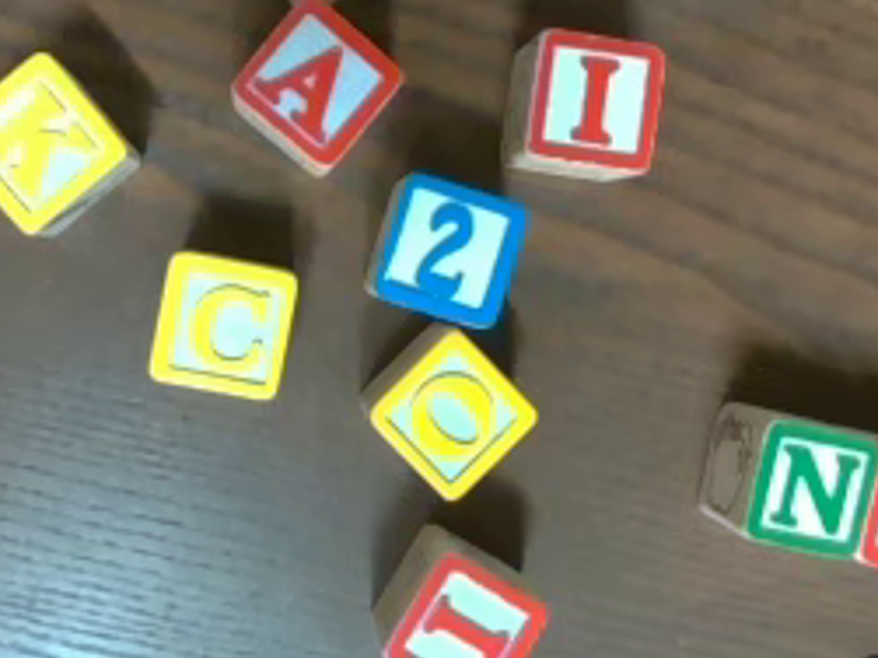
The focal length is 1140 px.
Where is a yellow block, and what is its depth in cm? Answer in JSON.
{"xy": [229, 299], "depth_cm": 25.7}
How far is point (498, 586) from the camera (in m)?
0.267
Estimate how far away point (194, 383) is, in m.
0.258
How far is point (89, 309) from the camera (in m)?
0.285
